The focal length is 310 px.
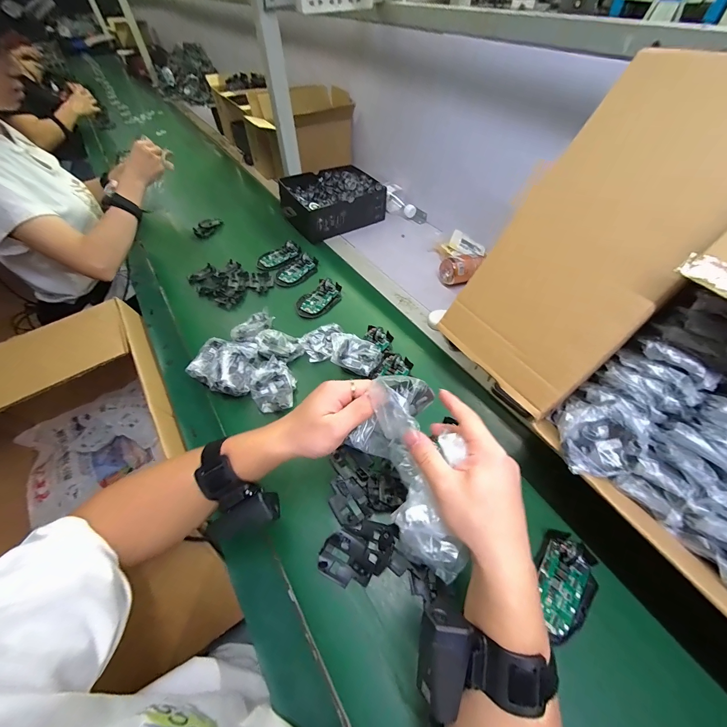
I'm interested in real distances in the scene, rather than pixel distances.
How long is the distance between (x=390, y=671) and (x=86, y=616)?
0.940ft

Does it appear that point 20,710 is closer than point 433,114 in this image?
Yes

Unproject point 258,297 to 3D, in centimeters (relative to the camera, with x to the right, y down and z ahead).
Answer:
(-23.1, -14.5, 69.5)

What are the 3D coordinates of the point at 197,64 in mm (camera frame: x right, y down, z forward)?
(-803, -1442, 1519)

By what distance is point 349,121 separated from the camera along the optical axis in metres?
0.921

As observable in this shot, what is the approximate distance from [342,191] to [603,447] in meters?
0.791

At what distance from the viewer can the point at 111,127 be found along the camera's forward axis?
1374 millimetres

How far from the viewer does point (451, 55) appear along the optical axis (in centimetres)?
60.7

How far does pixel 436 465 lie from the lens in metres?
0.282

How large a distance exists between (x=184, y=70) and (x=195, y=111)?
0.223m

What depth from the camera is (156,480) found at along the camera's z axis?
1.012 ft

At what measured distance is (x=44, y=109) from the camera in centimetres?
107.3

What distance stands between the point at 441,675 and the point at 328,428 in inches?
8.02

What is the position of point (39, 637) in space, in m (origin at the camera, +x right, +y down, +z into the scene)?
(-0.206, 0.174, 0.200)

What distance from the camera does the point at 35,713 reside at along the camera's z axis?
0.171 meters

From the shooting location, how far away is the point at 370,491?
0.426 m

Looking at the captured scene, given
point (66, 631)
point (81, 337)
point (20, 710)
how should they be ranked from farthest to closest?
point (81, 337) > point (66, 631) > point (20, 710)

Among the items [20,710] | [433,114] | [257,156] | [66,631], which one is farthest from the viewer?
[257,156]

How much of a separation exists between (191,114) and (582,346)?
192.8cm

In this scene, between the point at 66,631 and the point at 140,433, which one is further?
the point at 140,433

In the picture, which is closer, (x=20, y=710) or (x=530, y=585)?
(x=20, y=710)

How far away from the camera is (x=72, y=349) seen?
631 mm

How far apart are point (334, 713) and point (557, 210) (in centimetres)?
56.4
